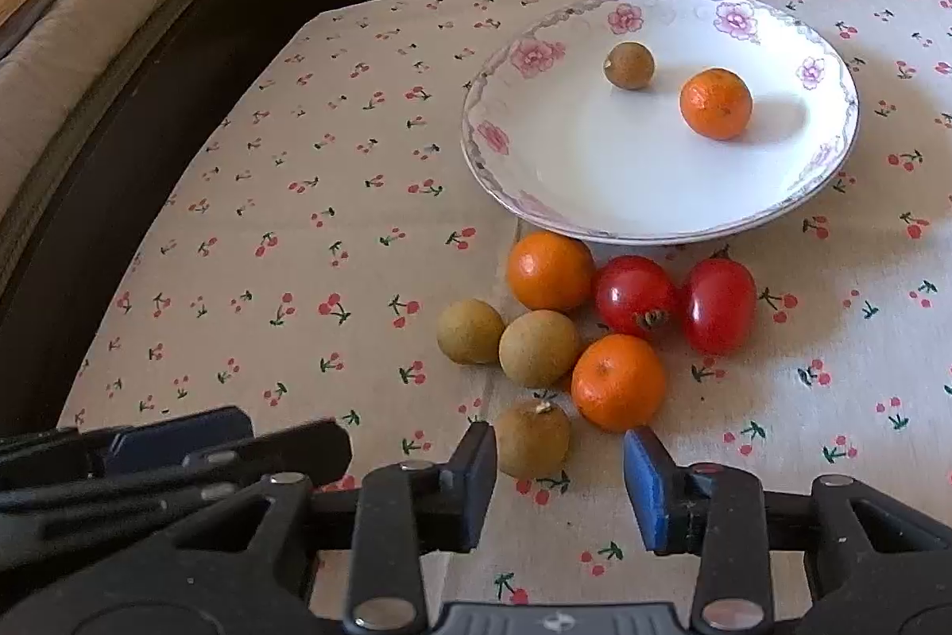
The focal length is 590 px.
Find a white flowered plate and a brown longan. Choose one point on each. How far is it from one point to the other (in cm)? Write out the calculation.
White flowered plate: at (552, 145), depth ≈ 28.2 cm
Brown longan: at (629, 63), depth ≈ 28.1 cm
Offset across the image ≈ 5.9 cm
Depth offset = 28.2 − 28.1 = 0.1 cm
Straight-line distance = √(offset across the image² + depth offset²) = √(5.9² + 0.1²) = 5.9 cm
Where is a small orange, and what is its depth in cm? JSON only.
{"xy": [715, 102], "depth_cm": 24.9}
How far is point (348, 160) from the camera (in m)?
0.317
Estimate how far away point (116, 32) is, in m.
0.301
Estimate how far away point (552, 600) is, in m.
0.183
